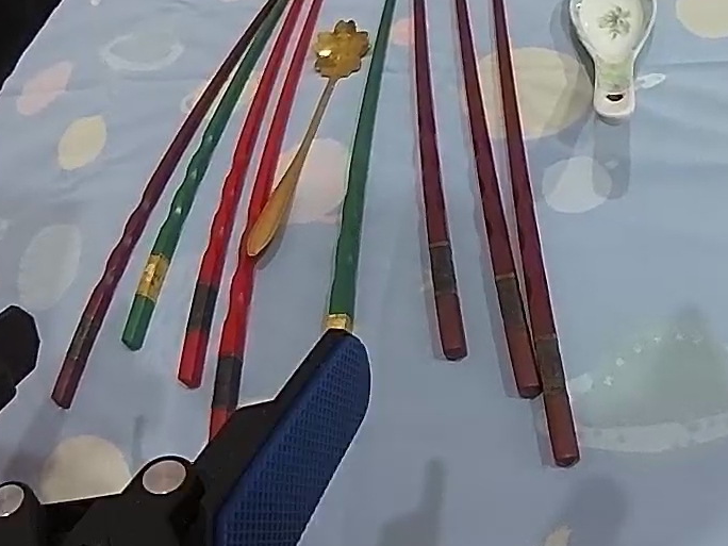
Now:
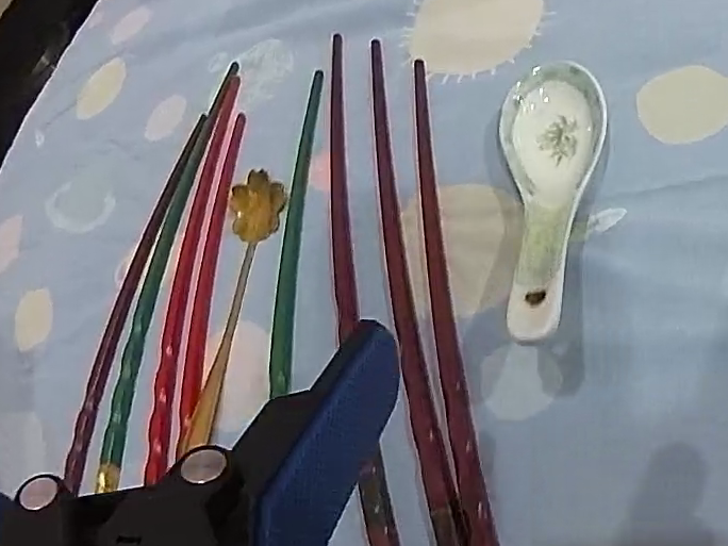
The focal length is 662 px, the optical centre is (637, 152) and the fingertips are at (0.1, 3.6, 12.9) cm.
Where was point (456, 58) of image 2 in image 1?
out of view
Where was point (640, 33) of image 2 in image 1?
out of view
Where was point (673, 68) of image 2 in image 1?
out of view
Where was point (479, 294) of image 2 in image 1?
[543, 123]
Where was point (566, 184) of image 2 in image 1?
[621, 51]
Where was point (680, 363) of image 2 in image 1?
[707, 182]
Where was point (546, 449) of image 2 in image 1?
[596, 235]
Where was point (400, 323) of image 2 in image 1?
[477, 140]
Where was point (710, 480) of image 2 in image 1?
out of view
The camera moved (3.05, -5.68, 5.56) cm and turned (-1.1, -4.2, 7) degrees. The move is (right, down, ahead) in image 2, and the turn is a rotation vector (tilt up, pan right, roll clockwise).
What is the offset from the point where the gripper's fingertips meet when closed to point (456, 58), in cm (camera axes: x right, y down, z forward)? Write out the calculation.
Match in image 1: out of view, so can't triangulate
Estimated depth ≈ 26.3 cm
Right of the camera ≈ -7.4 cm
Down from the camera ≈ -3.9 cm
From the fingertips = (right, down, depth) - fingertips = (-7.4, -3.9, 26.3) - (0.1, 3.6, 12.9) = (-7.5, -7.5, 13.4) cm
Between the fingers? no
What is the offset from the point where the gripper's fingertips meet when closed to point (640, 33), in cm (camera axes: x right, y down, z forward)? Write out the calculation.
Match in image 1: out of view, so can't triangulate
Estimated depth ≈ 25.4 cm
Right of the camera = (x - centre x) × depth / focal length = (640 - 637) × 25.4 / 662 = 0.1 cm
Down from the camera = (y - centre y) × depth / focal length = (33 - 152) × 25.4 / 662 = -4.6 cm
From the fingertips = (right, down, depth) - fingertips = (0.1, -4.6, 25.4) - (0.1, 3.6, 12.9) = (0.0, -8.2, 12.5) cm
Between the fingers? no
